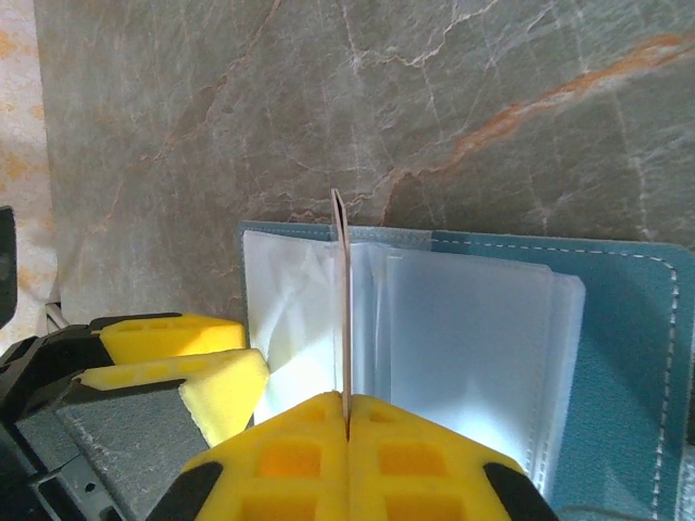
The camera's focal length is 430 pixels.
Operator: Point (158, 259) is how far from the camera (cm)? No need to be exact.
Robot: Roughly 27 centimeters.
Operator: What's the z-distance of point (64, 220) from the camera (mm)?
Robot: I'd estimate 448 millimeters.
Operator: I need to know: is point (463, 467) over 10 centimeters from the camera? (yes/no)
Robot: No
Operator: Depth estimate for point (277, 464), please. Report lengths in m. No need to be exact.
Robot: About 0.07 meters.
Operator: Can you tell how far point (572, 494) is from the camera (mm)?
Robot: Point (572, 494) sits about 101 millimeters away.
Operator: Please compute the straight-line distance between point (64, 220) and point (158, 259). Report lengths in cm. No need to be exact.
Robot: About 25 centimeters.
